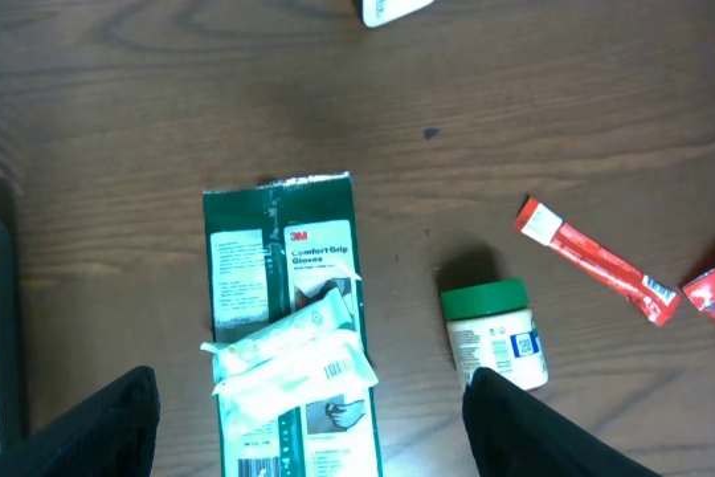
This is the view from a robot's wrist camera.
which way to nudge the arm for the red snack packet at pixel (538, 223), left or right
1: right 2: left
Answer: 1: right
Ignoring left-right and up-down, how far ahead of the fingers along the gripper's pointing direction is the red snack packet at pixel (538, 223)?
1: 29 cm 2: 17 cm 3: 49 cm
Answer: 1: 29 cm
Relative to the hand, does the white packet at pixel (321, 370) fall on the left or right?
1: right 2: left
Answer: 1: right
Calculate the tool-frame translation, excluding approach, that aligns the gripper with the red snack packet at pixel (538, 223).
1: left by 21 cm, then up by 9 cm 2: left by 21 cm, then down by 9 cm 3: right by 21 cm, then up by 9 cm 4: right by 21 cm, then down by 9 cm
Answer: 4: right by 21 cm, then down by 9 cm
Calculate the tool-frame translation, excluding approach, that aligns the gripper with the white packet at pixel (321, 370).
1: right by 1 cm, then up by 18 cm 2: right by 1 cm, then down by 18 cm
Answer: 2: right by 1 cm, then down by 18 cm
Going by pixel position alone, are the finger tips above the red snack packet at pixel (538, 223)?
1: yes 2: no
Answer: 2: no
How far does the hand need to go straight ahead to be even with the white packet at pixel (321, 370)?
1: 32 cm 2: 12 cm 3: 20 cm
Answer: 3: 20 cm
